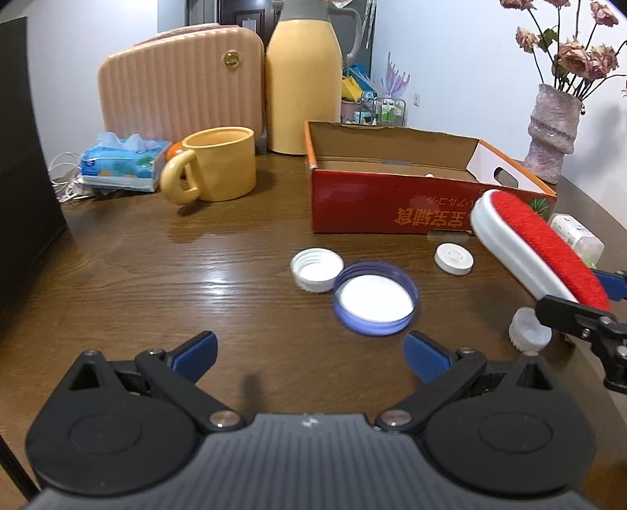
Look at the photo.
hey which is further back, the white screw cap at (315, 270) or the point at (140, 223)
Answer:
The more distant is the point at (140, 223).
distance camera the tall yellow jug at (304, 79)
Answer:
Its depth is about 42.1 centimeters.
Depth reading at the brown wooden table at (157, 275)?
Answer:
About 25.2 centimeters from the camera.
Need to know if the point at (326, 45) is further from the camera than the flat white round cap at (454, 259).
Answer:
Yes.
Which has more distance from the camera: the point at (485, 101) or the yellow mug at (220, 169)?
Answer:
My answer is the point at (485, 101).
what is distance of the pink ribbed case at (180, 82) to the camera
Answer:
About 38.8 centimeters from the camera.
